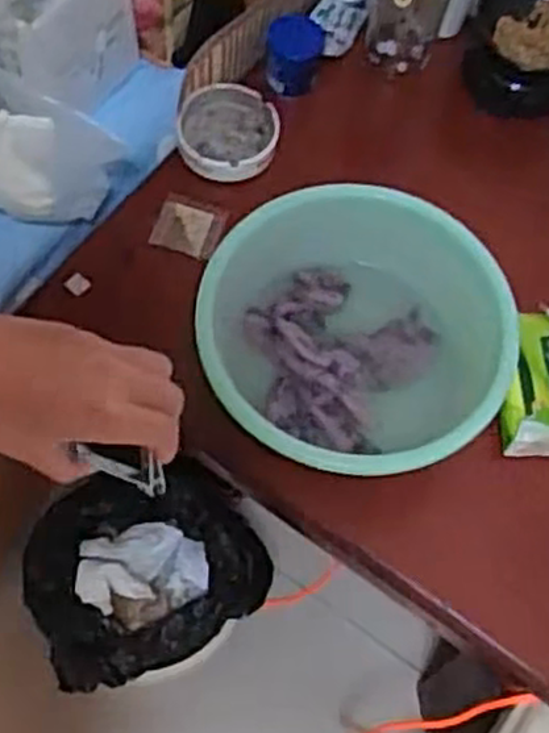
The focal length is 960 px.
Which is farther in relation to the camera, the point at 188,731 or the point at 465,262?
the point at 188,731

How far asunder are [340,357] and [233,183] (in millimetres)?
219

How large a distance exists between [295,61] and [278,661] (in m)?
0.716

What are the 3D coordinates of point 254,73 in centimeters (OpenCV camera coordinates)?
(-2.0, -28.8, 96.4)

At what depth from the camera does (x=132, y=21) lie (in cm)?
96.3

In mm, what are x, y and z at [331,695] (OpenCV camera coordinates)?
(70, 409, 1177)

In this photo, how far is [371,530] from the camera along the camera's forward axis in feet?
2.730

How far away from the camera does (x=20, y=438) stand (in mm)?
430

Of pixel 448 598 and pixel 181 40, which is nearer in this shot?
pixel 448 598

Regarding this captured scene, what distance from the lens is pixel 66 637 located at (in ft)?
3.209

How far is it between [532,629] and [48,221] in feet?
1.912

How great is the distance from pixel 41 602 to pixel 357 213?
51.9cm

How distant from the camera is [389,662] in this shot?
3.863ft

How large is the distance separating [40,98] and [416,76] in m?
0.386

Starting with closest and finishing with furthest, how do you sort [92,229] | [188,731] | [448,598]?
[448,598] < [92,229] < [188,731]

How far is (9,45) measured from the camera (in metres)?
0.878

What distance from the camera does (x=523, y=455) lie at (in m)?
0.838

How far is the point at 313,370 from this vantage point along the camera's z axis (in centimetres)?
82.6

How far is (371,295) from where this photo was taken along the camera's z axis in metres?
0.882

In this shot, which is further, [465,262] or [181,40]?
[181,40]

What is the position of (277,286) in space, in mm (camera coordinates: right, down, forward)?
(2, -71, 870)

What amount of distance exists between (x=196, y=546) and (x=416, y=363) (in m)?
0.362

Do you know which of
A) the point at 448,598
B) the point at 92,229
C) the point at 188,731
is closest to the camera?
the point at 448,598
